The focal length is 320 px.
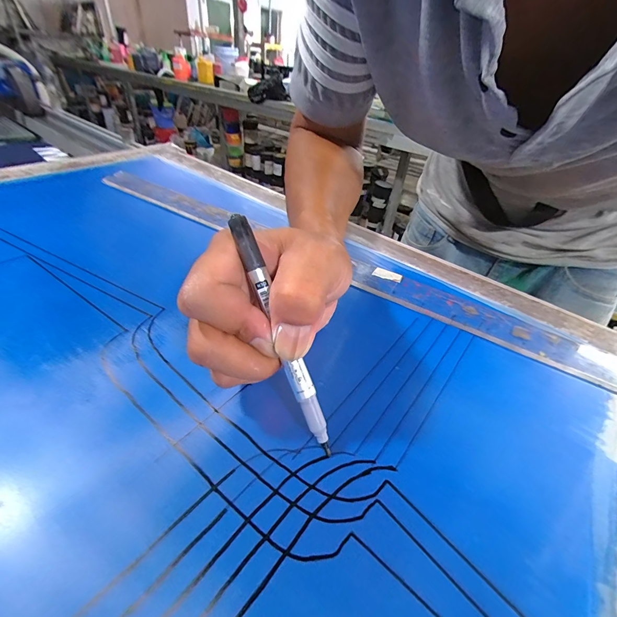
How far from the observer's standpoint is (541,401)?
0.206 meters

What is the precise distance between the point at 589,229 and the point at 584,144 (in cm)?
25.8

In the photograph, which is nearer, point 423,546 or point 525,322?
point 423,546

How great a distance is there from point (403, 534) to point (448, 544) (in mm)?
19

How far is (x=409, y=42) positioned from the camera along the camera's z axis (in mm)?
234

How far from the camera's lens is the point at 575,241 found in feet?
1.374

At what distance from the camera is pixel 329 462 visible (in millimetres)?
162

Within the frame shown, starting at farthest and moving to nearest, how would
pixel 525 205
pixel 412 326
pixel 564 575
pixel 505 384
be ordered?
1. pixel 525 205
2. pixel 412 326
3. pixel 505 384
4. pixel 564 575

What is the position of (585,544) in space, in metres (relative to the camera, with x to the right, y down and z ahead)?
(0.124, 0.106, 0.143)

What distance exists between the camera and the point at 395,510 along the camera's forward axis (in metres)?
0.150

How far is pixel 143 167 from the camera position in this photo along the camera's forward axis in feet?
1.450

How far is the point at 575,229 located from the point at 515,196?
0.289ft

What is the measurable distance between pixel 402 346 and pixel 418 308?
48 millimetres

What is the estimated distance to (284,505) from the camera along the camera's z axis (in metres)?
0.145

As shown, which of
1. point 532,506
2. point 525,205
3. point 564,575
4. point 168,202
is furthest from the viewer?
point 525,205

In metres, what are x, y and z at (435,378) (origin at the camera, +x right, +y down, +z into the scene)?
(0.083, 0.046, 0.209)

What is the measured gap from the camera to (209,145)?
2.359 m

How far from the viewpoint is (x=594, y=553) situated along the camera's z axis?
14.1 centimetres

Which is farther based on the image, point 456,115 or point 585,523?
point 456,115

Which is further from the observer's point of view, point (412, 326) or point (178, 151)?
point (178, 151)

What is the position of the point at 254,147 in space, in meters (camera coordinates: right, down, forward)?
(-0.339, -1.011, 2.003)

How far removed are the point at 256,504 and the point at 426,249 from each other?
0.503 meters

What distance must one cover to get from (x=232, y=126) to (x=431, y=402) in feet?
6.965
